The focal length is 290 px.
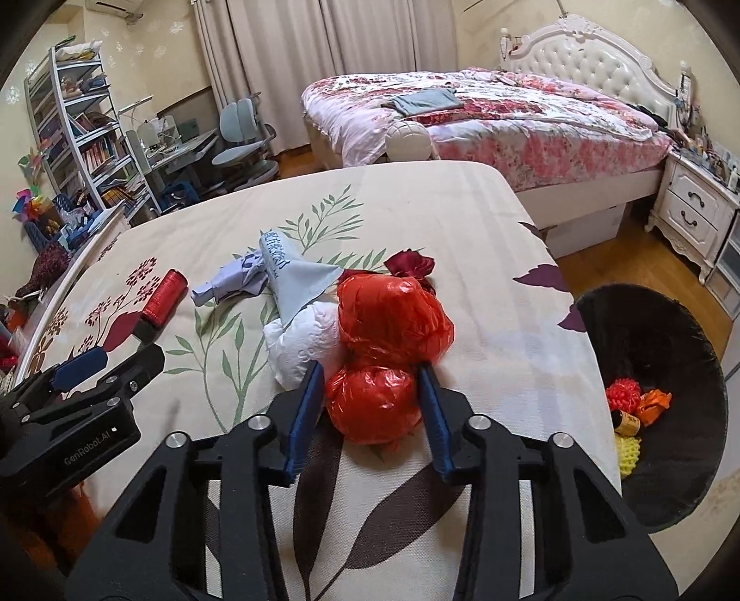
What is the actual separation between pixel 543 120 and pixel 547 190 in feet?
0.717

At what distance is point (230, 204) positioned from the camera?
35.0 centimetres

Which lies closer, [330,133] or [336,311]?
[336,311]

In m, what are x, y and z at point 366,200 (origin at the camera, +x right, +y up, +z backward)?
(-0.005, 0.099, -0.277)

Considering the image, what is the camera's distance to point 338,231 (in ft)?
0.804

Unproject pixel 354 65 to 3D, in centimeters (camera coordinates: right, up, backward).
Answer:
(-16.6, 221.8, -205.4)

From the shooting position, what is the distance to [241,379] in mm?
153

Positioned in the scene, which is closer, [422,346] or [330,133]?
[422,346]

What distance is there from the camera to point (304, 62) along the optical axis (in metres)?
1.901

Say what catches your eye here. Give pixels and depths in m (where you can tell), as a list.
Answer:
- white wad (300, 347): 0.122 m
- red bag (392, 320): 0.108 m
- bin liner (685, 352)

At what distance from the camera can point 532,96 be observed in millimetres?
775

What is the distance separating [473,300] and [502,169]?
0.609 m

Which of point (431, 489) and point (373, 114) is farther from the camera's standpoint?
point (373, 114)

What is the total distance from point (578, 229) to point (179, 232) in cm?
130.3

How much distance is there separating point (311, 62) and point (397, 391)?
2916mm

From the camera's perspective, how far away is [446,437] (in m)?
0.073

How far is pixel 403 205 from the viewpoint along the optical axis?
261 mm

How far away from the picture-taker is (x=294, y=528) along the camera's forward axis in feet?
0.309
